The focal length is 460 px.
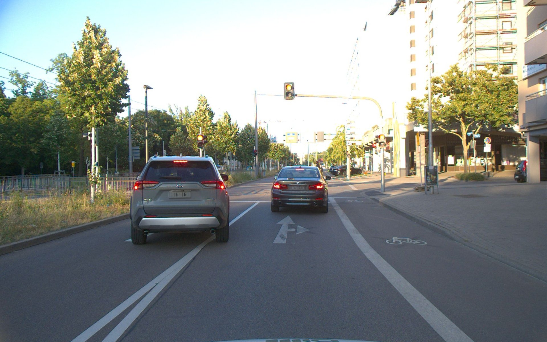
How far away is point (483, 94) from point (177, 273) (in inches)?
1630

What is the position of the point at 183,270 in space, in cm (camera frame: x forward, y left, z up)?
(680, 140, -143)

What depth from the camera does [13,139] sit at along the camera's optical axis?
65.5 metres

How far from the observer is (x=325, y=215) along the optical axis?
13.9 m

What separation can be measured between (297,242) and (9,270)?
486 centimetres

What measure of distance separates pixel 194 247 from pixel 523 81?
24885 millimetres

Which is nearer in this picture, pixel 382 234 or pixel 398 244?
pixel 398 244

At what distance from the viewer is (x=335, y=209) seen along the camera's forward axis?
51.3 feet

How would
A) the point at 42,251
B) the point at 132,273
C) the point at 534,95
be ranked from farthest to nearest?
the point at 534,95 → the point at 42,251 → the point at 132,273

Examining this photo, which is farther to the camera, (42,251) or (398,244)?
(398,244)

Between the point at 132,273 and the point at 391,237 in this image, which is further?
the point at 391,237

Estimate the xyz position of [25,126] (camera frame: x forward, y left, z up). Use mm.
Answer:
(66651, 36632, 5766)

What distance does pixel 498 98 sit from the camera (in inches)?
1581

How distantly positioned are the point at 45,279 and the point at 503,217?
33.3ft

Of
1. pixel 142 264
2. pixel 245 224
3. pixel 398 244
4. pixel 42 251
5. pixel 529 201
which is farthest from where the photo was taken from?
pixel 529 201

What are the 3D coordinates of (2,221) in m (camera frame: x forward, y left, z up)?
(10.38, 6.21, -1.14)

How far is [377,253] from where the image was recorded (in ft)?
26.0

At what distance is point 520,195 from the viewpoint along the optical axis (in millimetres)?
17036

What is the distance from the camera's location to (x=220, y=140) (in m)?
44.2

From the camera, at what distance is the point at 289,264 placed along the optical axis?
7.04 meters

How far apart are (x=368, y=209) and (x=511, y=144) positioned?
48.0 meters

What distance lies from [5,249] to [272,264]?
456cm

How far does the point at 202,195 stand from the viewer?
8.12 m
